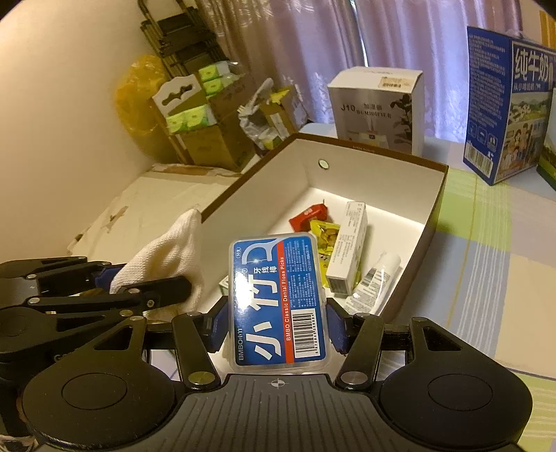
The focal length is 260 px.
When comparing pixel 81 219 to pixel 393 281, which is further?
pixel 81 219

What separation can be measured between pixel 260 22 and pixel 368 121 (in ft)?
4.67

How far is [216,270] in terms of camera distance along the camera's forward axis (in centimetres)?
36.9

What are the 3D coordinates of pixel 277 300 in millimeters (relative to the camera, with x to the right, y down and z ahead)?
(0, 29, 124)

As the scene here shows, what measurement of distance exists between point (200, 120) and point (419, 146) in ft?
2.89

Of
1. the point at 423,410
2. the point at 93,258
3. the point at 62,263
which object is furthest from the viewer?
the point at 93,258

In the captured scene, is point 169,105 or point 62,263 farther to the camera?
point 169,105

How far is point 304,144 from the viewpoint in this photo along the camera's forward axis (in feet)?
1.29

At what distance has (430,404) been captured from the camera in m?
0.04

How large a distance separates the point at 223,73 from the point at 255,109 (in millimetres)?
383

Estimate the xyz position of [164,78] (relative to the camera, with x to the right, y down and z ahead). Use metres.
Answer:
(-0.627, -0.903, 1.146)

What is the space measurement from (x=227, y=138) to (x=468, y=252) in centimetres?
102.6

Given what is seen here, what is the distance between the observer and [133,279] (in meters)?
0.15

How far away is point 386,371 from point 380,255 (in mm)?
162

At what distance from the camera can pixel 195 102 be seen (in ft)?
3.70

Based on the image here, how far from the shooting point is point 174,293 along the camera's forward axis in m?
0.16

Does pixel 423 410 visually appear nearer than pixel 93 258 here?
Yes

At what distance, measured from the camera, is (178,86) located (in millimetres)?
1178

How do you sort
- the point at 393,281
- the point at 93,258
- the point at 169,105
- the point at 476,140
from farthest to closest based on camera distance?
the point at 169,105 > the point at 93,258 > the point at 476,140 > the point at 393,281

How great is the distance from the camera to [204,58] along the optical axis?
141.0cm

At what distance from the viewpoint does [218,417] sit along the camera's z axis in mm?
44

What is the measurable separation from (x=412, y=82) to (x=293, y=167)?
0.24 m

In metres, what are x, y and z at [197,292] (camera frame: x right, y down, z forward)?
(-0.056, 0.036, 0.173)
